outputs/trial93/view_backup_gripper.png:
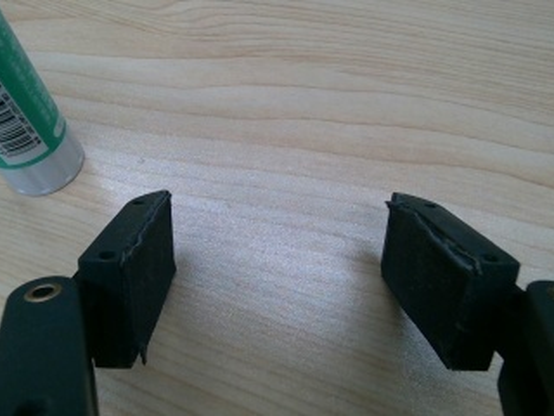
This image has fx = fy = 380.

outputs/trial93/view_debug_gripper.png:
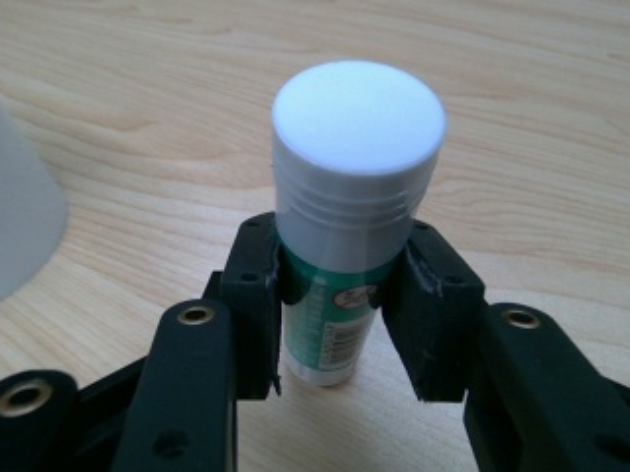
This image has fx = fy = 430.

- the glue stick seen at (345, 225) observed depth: 7.0 cm
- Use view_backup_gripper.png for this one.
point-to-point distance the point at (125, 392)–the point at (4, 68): 8.2 cm
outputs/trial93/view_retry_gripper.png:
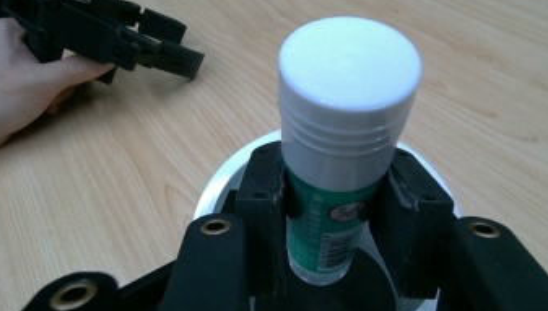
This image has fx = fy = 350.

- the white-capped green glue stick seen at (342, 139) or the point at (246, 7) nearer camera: The white-capped green glue stick seen at (342, 139)
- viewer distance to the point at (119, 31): 26.0 cm
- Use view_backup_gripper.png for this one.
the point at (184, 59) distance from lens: 14.6 cm
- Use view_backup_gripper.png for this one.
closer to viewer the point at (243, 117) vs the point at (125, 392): The point at (125, 392)
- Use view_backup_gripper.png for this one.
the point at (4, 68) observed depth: 8.1 cm
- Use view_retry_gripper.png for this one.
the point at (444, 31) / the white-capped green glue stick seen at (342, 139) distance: 32.9 cm
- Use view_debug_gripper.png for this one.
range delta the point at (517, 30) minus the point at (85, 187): 7.1 cm
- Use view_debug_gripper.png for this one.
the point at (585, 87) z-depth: 23.2 cm
